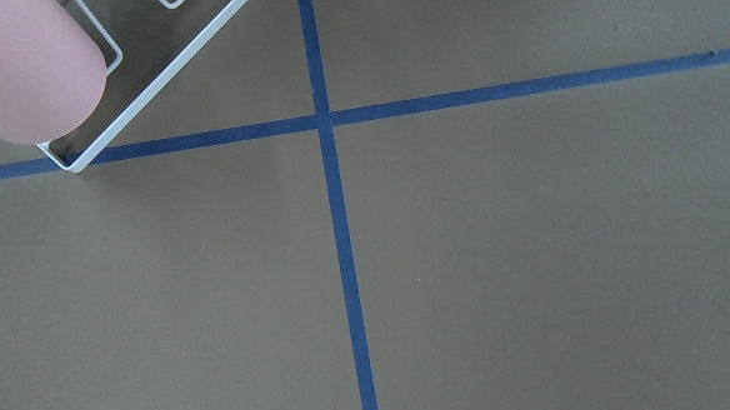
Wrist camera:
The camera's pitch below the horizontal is 83°.
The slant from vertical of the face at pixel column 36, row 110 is 30°.
